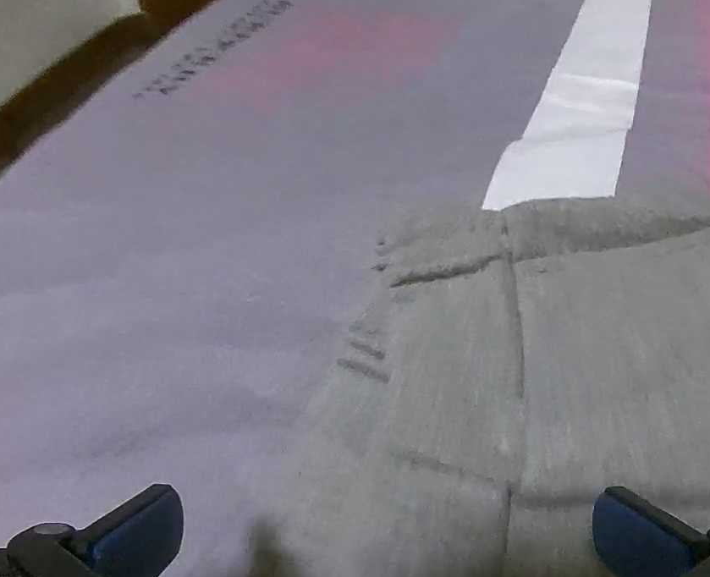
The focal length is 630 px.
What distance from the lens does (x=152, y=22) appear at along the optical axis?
2096 mm

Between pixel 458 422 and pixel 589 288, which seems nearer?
pixel 458 422

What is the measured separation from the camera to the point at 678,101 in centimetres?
30.6

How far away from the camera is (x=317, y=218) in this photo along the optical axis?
27.3 cm

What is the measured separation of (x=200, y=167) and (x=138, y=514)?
236 millimetres

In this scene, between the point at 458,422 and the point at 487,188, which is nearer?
the point at 458,422

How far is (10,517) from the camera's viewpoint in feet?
0.615

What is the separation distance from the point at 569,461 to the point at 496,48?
287mm

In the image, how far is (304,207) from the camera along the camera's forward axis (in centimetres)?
28.0

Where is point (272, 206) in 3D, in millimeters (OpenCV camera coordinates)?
(-38, -38, 285)

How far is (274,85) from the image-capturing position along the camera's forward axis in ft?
1.232

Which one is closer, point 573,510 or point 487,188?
point 573,510

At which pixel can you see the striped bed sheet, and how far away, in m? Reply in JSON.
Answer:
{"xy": [93, 305], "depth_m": 0.257}

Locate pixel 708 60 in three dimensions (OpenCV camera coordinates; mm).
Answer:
(225, -153, 341)

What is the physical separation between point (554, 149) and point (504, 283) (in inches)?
3.75

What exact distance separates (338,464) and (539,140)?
19.1 cm

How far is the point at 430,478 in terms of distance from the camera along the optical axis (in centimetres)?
18.0

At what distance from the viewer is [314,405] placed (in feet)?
0.674
